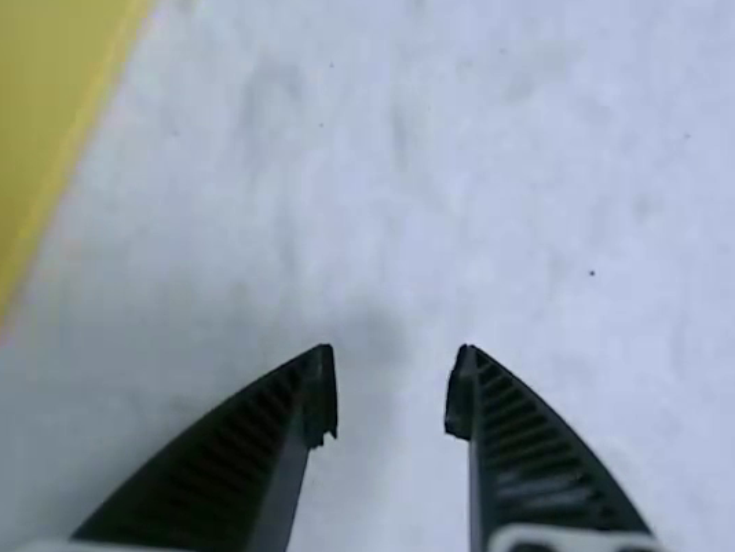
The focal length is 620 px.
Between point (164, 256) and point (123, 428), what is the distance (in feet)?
0.115

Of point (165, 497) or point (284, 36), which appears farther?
point (284, 36)

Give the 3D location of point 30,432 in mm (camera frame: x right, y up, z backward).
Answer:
(-64, -30, -120)

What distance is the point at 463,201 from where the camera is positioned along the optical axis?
0.464 feet

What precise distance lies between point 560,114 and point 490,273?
42 millimetres

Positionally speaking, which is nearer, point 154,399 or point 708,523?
point 154,399

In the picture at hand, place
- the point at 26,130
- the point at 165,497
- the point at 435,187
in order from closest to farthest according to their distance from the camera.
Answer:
1. the point at 165,497
2. the point at 26,130
3. the point at 435,187

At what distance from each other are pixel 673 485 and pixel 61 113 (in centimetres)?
15.5

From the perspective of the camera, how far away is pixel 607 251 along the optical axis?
0.148 metres

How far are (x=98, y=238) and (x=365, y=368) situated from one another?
0.060 m

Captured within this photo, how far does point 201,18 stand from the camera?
131 mm

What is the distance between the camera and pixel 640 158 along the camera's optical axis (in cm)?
15.2

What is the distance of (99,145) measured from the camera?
12.6 cm

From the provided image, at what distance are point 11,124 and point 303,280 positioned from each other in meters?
0.062

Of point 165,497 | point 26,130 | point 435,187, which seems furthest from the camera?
point 435,187

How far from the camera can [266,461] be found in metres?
0.096

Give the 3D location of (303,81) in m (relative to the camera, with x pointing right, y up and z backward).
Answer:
(-0.014, 0.042, -0.134)

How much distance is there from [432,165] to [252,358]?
2.29 inches

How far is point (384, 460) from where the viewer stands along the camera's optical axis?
0.133 m

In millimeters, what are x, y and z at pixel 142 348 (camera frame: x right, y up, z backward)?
(-45, -15, -125)

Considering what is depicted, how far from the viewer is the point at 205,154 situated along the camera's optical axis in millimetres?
129

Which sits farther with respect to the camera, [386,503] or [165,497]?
[386,503]

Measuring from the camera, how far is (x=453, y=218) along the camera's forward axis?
14.1 centimetres
